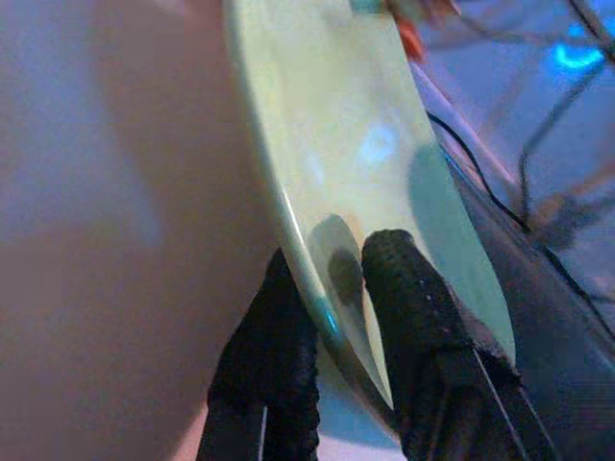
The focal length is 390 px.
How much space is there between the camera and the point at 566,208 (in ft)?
1.477

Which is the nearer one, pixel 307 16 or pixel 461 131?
pixel 307 16

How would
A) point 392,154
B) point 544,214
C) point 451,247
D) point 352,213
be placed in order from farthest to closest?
point 544,214, point 451,247, point 392,154, point 352,213

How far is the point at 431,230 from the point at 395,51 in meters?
0.103

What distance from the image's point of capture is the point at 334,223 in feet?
0.332

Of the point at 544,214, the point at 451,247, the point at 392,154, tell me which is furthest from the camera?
the point at 544,214

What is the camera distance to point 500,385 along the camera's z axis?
0.205ft

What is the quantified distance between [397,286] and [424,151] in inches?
6.28

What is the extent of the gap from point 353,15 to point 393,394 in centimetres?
16.4

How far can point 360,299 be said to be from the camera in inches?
3.85

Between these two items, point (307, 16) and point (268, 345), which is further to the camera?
point (307, 16)

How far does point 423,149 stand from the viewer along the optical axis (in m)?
0.214

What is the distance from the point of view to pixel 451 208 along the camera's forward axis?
0.734 feet

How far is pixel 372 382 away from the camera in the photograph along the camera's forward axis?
0.241ft

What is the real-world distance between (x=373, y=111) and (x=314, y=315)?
0.124 metres

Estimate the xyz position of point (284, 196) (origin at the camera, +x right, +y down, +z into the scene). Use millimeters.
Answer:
(-4, -7, 70)

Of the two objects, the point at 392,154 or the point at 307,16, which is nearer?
the point at 307,16

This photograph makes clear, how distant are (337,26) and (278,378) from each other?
0.141 metres

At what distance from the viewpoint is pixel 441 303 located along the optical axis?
68 millimetres

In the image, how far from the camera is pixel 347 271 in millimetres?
96

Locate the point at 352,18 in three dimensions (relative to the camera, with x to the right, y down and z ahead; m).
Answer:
(0.020, -0.096, 0.171)

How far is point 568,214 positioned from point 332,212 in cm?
46.0

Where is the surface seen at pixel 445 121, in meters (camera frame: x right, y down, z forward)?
(0.180, -0.148, 0.504)
